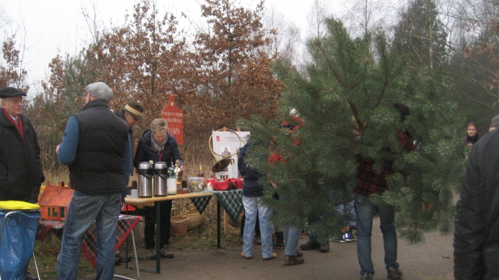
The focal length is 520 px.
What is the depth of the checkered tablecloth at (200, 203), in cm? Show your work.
Edge pixels: (190, 199), (211, 199)
Actual size ~ 30.2 cm
Apparent size = 211 - 190 = 21 px
Distance = focal length * actual size / apparent size = 520 * 30.2 / 21 = 747.8 cm
